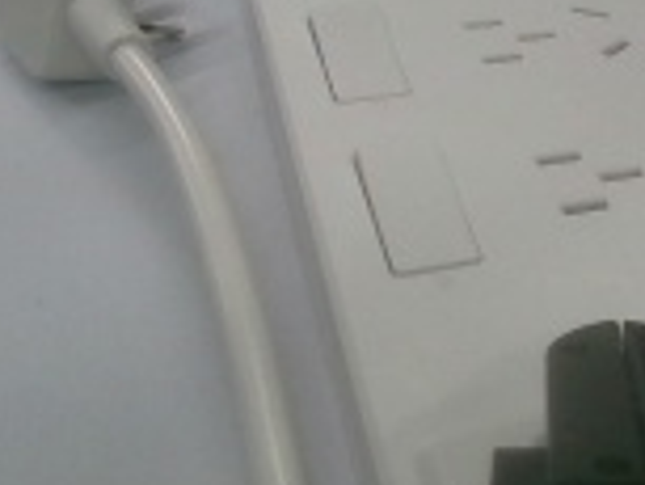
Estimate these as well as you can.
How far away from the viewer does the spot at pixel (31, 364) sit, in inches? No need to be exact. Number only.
6
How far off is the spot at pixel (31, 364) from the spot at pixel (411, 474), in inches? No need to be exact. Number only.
3
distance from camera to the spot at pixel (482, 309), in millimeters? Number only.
129
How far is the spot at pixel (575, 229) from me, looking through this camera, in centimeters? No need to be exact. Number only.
14
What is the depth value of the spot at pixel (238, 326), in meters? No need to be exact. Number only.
0.14
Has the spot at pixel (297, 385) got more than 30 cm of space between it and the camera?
no
